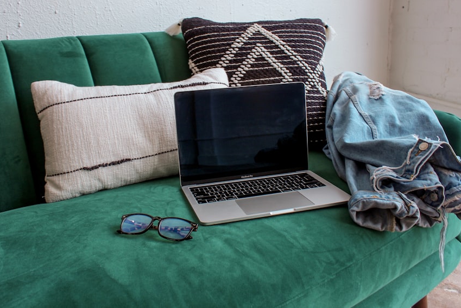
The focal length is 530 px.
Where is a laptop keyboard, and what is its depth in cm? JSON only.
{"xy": [253, 188], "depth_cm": 107.9}
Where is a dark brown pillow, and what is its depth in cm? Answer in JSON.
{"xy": [265, 58], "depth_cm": 128.5}
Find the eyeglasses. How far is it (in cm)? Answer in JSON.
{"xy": [163, 226], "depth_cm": 93.7}
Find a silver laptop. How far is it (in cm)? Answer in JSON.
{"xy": [247, 153], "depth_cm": 112.9}
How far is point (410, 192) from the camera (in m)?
0.994
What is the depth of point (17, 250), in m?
0.889
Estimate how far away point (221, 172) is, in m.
1.118
